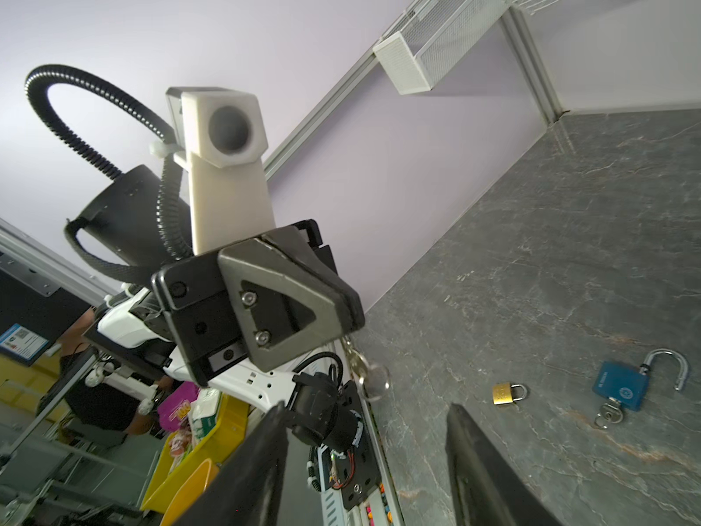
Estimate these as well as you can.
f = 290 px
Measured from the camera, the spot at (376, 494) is 6.2 centimeters away.
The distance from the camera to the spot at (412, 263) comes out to 76.9 centimeters.
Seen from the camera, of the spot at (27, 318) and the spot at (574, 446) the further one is the spot at (27, 318).
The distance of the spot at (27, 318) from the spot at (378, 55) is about 92.7 centimeters.
